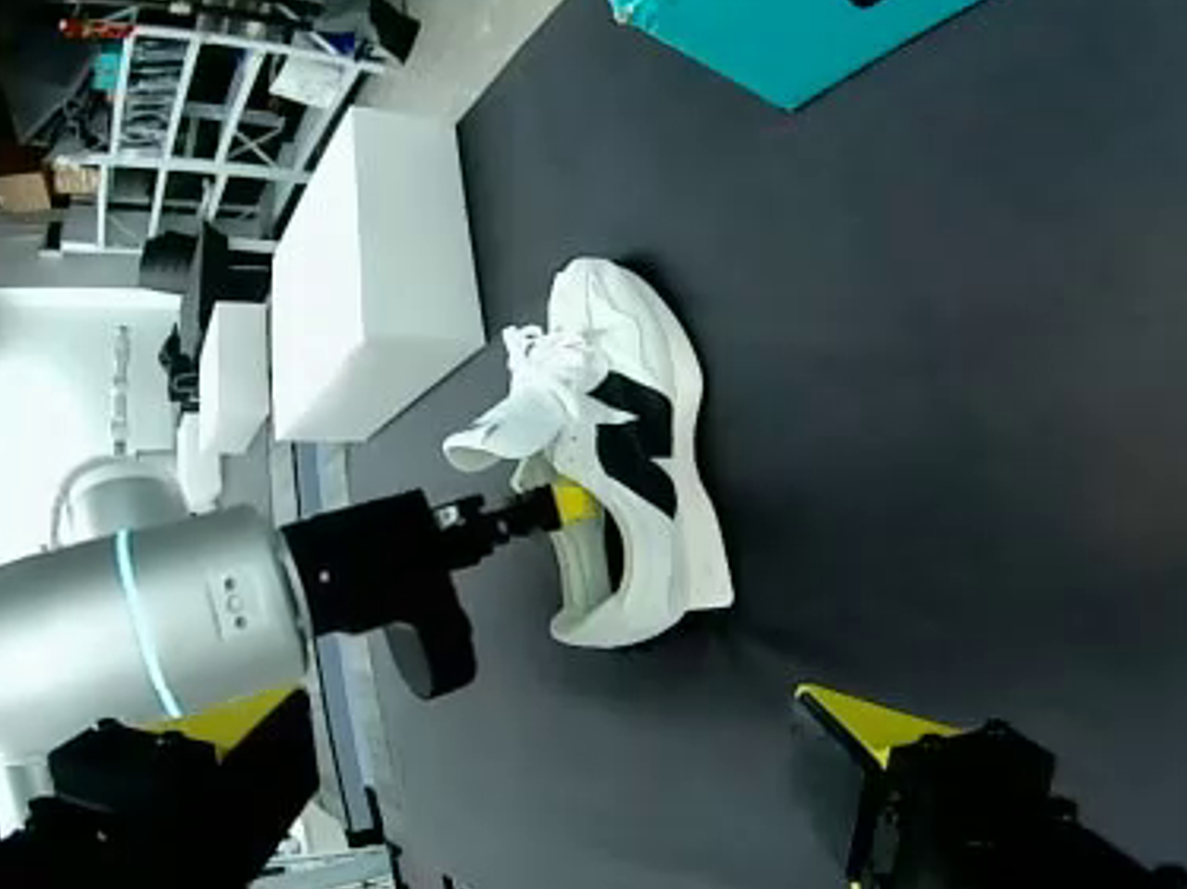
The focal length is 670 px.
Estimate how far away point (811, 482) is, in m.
0.392
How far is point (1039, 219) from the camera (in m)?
0.264
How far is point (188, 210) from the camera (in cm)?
433.2
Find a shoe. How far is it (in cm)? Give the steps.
Pixel: (602, 406)
Edges: (526, 327), (696, 610)
Size in the image = sqrt((696 - 526)**2 + (610 - 327)**2) = 330 px
Real size ~ 23.2 cm
Distance from the camera = focal length * real size / size in the image = 670 * 23.2 / 330 = 47.1 cm
